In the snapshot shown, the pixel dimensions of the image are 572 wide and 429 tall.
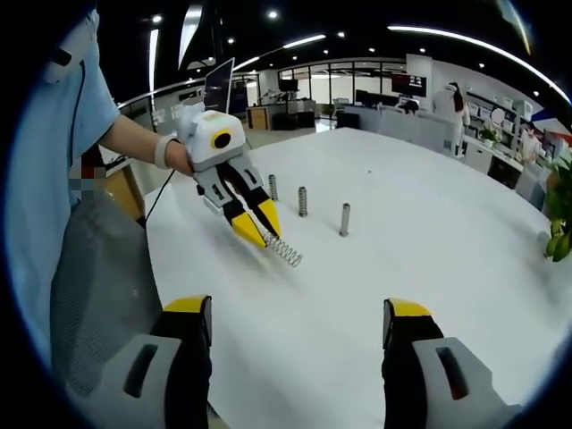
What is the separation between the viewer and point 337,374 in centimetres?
14.2

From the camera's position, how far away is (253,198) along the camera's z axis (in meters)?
0.230

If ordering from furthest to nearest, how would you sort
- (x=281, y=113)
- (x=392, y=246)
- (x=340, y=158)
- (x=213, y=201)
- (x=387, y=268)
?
(x=281, y=113), (x=340, y=158), (x=392, y=246), (x=387, y=268), (x=213, y=201)

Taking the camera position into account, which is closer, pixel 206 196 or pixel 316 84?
pixel 206 196

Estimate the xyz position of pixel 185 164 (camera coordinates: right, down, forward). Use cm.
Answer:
(-15.5, -7.9, 23.2)

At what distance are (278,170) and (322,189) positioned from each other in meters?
0.177

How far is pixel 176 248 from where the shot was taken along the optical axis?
307mm

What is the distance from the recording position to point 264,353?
16.7 centimetres

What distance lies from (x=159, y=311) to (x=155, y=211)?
1.017ft

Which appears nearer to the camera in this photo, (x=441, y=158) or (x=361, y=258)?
(x=361, y=258)

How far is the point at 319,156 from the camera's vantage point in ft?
2.094

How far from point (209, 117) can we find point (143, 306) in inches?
11.15

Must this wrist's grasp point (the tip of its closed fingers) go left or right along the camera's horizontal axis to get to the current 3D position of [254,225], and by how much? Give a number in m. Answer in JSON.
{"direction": "left", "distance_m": 0.050}

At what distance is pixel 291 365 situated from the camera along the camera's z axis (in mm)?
154

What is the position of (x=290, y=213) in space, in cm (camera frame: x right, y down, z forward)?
(-0.7, -1.2, 37.4)

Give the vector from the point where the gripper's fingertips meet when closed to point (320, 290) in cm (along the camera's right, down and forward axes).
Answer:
(3.1, 3.1, 10.6)

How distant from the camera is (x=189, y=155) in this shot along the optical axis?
0.672 feet

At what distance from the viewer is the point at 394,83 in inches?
90.20

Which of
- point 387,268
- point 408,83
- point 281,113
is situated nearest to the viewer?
point 387,268

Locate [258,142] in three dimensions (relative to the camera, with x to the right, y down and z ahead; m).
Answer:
(-0.737, -1.622, 3.744)

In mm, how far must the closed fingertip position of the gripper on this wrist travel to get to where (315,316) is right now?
96

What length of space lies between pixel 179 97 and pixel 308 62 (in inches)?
165.72

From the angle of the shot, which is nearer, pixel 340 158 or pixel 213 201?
pixel 213 201

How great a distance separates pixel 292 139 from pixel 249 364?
893mm

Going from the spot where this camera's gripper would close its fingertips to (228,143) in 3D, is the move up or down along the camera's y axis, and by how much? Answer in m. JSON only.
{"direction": "up", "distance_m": 0.155}

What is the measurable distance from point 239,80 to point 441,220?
6407mm

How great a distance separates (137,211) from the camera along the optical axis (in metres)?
1.634
